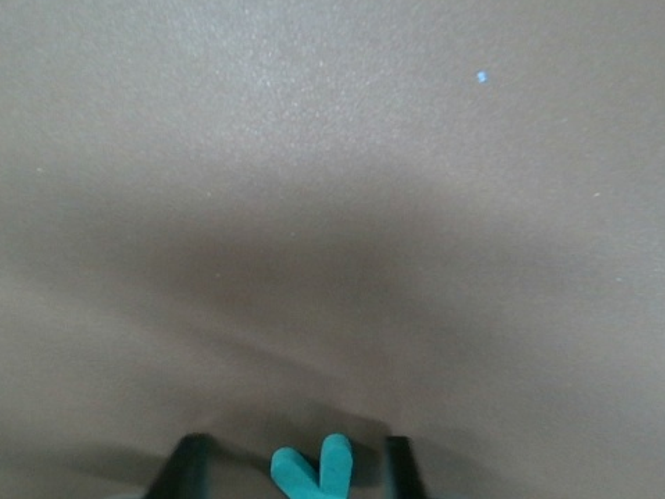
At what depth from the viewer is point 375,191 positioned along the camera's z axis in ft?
0.476

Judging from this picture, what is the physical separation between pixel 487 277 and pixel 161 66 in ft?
0.339

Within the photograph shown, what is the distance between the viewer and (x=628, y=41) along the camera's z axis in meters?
0.142

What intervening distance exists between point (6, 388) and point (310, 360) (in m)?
0.086

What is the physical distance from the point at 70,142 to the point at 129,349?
5.8cm

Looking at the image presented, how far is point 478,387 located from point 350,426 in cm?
3.9

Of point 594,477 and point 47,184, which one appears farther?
point 594,477

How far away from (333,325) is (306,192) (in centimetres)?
3.8

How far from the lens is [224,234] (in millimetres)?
145

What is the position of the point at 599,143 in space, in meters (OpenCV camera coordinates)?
(0.072, -0.029, 0.146)

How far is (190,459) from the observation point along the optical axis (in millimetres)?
144

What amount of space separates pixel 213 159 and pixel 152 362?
2.32 inches

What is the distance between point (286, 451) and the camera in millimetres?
155

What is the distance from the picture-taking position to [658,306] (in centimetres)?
15.5

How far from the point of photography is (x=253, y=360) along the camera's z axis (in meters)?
0.151

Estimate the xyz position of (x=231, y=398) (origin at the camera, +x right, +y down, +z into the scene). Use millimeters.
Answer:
(-29, 42, 153)

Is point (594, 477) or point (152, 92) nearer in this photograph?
point (152, 92)

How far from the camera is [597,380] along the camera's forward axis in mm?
158

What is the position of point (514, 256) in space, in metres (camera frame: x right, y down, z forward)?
(0.051, 0.002, 0.150)

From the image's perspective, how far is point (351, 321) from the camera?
0.495 ft
